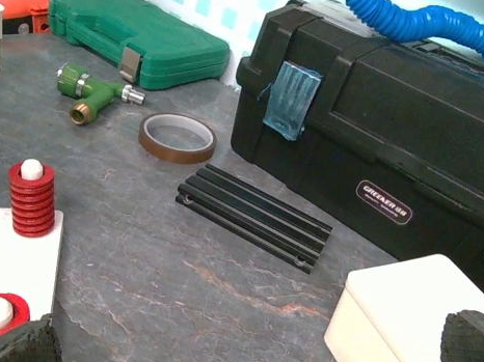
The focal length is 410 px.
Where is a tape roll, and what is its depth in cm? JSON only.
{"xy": [181, 156], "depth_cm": 46.4}
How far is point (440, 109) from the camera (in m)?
0.346
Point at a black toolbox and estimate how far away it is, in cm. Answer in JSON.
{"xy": [417, 128], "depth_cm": 36.3}
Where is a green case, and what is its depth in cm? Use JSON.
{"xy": [160, 52], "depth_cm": 57.3}
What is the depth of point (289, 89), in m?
0.415
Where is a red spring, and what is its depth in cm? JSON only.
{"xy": [33, 197], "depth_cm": 28.9}
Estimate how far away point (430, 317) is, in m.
0.275
